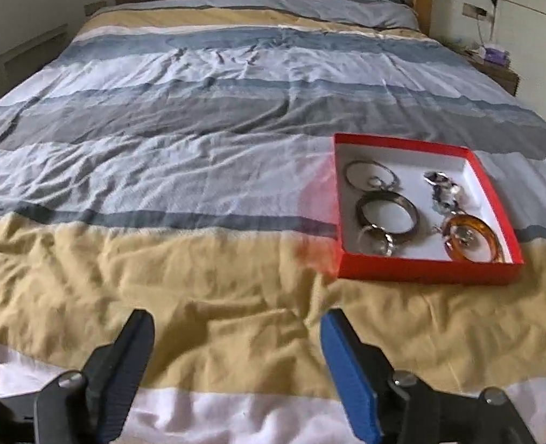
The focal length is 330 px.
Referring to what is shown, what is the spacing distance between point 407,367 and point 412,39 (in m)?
1.358

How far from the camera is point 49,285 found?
0.270 metres

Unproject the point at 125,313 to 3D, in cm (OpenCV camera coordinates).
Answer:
(-12.3, 7.8, 25.1)

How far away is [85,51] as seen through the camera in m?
1.045

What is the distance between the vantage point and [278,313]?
27.4cm

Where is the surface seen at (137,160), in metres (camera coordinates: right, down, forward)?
(-0.192, -0.089, 0.439)

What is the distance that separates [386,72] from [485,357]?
72.9 centimetres

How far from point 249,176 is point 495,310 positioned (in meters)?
0.326

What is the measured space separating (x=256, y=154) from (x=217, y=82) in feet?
1.045

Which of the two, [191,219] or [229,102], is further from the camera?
[229,102]

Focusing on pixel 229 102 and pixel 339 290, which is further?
pixel 229 102

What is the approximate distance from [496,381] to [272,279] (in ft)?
0.750

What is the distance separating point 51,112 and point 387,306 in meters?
0.756

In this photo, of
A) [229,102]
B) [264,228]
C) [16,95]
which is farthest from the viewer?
[16,95]

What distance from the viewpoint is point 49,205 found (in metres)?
0.364

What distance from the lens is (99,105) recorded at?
60.8 centimetres

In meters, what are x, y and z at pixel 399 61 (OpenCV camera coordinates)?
(0.392, -0.478, 0.861)

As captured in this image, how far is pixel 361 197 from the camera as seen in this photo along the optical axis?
0.378 meters

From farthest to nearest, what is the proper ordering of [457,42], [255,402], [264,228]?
[457,42] → [264,228] → [255,402]

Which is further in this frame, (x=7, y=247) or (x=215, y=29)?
(x=215, y=29)

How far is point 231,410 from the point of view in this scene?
0.676 feet

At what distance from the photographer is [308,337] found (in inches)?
10.43

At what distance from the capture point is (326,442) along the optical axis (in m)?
0.189
